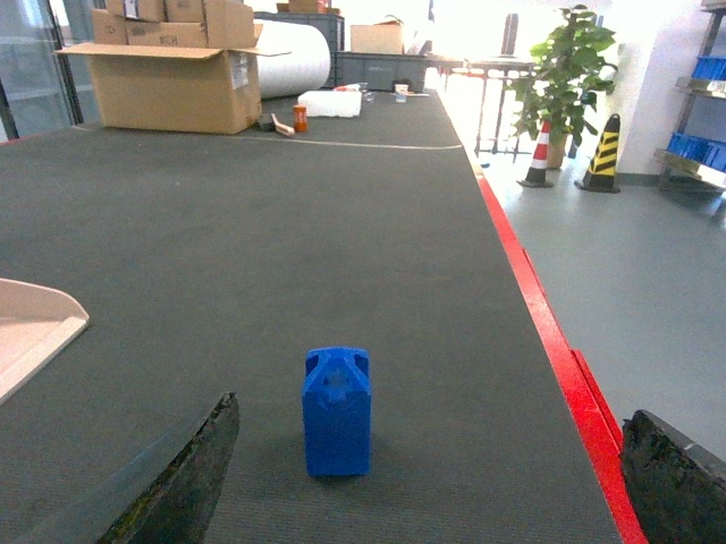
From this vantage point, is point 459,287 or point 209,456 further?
point 459,287

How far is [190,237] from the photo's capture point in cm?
71.6

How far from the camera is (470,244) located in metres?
0.74

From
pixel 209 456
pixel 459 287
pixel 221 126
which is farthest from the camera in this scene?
pixel 221 126

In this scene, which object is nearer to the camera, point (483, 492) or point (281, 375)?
point (483, 492)

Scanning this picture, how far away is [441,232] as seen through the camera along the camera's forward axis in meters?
0.77

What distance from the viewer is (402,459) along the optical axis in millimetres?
338

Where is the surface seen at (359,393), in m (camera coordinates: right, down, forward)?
(-0.008, 0.072, 0.288)

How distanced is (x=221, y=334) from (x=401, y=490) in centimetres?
25.8

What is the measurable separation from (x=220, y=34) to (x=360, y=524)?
142.5 centimetres

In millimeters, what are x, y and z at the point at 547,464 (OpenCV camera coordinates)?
(133, 139, 340)

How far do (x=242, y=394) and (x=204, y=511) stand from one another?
0.33m

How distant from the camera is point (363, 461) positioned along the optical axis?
0.32m

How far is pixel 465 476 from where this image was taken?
0.33 meters

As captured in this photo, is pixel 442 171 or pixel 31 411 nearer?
pixel 31 411

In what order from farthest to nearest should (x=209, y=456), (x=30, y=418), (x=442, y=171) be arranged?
(x=442, y=171) > (x=30, y=418) > (x=209, y=456)

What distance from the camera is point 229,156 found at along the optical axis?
1.17m

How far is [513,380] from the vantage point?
0.43 metres

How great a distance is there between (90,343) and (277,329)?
18.7 cm

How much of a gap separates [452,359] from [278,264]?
29.9 cm

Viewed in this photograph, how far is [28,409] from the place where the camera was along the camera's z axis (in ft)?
1.23

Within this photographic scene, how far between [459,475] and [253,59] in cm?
155.7

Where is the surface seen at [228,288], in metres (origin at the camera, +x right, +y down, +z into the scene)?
(-0.179, 0.010, 0.572)
